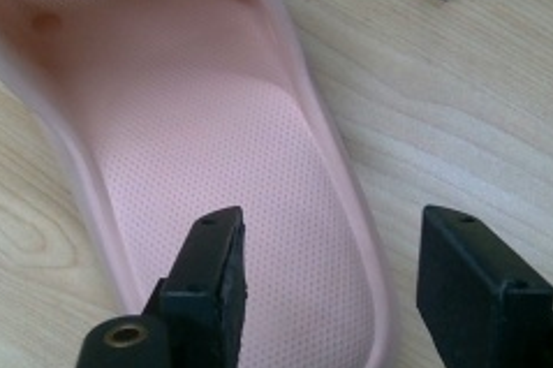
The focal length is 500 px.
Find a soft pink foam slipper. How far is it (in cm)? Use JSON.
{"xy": [133, 33], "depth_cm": 18.7}
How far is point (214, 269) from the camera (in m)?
0.08
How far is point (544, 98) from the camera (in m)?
0.20
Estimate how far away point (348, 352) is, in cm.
15.0
